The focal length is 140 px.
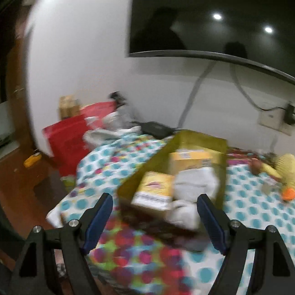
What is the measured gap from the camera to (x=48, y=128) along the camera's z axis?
0.315 m

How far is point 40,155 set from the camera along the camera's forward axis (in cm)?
149.3

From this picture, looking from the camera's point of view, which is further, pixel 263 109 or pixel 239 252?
pixel 263 109

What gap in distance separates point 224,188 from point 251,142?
36.1 cm

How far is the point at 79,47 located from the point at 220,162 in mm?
935

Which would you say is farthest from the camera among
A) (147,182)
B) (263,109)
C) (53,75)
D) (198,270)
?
(53,75)

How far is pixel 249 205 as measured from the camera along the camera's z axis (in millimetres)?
213

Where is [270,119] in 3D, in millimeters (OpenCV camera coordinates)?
(444, -111, 354)

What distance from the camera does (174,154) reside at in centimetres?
28.5

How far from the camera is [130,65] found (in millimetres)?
538

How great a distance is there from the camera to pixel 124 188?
0.691 ft

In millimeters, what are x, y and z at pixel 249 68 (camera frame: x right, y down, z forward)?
(316, -260, 298)

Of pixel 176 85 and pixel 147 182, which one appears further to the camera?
pixel 176 85

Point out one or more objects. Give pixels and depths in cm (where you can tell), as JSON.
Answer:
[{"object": "dotted bedspread", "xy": [259, 215], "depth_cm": 18.4}, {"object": "white cloth", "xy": [193, 184], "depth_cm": 20.1}, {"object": "red bag", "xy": [71, 140], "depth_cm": 38.1}, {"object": "television", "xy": [225, 27]}, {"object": "open gold-lined box", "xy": [154, 156], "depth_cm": 29.3}]

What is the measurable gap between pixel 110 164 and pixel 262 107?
0.542 metres

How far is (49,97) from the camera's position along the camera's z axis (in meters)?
0.943

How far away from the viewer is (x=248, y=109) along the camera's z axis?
39.1 cm

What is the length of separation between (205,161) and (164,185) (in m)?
0.113
